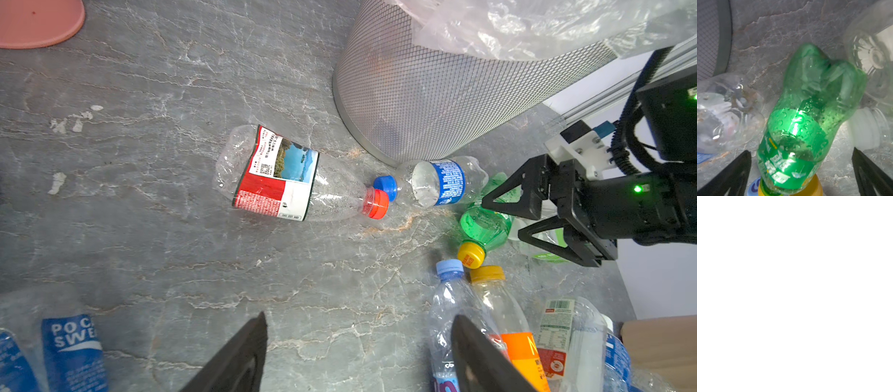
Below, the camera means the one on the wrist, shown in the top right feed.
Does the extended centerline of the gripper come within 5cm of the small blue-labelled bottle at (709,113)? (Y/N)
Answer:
N
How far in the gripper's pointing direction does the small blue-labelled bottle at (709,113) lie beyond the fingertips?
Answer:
0.9cm
